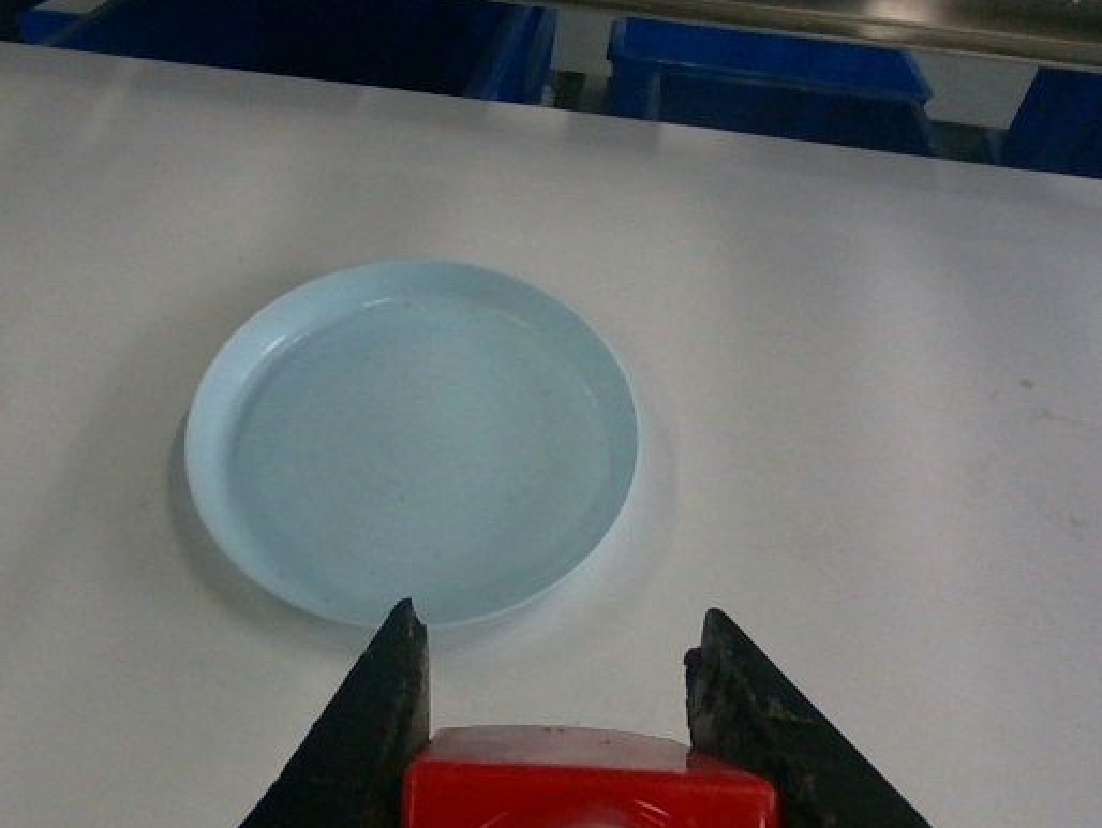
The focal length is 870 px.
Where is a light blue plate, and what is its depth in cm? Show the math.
Pixel: (412, 430)
Endpoints: (187, 444), (635, 444)
Size in the image = 635 − 187 = 448 px
Real size ≈ 18.1 cm
Distance from the camera = focal length × real size / size in the image = 870 × 18.1 / 448 = 35.1 cm
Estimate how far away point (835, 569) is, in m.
0.339
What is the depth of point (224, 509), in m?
0.336
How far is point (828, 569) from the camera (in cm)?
33.9
